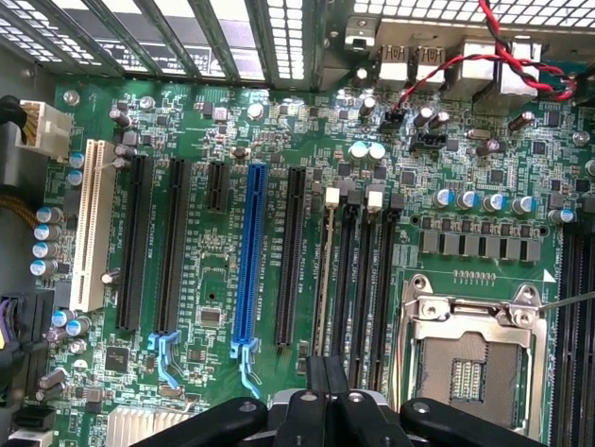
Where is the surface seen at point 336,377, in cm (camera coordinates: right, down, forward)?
(1.4, 5.3, 12.7)

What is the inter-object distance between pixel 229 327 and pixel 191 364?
1.10 inches

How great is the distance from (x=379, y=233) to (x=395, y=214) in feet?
0.054

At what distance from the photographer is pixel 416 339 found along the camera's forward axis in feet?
0.618

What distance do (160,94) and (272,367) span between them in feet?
0.516

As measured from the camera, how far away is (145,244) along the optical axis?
0.641ft

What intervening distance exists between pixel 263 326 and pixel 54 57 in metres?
0.171

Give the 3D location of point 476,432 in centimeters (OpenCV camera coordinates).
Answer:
(4.3, 5.0, 8.8)

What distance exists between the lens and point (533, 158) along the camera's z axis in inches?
7.65

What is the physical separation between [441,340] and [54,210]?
0.697ft

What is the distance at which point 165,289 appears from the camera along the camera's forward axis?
188 millimetres

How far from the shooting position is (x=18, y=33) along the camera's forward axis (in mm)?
163

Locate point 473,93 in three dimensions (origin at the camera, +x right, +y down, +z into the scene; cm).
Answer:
(8.8, -6.5, 18.6)

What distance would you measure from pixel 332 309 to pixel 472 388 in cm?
8.2

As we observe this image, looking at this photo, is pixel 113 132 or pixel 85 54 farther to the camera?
pixel 113 132

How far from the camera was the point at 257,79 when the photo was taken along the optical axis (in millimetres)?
192

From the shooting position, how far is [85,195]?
0.602ft

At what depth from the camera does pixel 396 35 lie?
173 mm

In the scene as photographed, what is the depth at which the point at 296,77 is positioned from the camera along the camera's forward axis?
185 mm
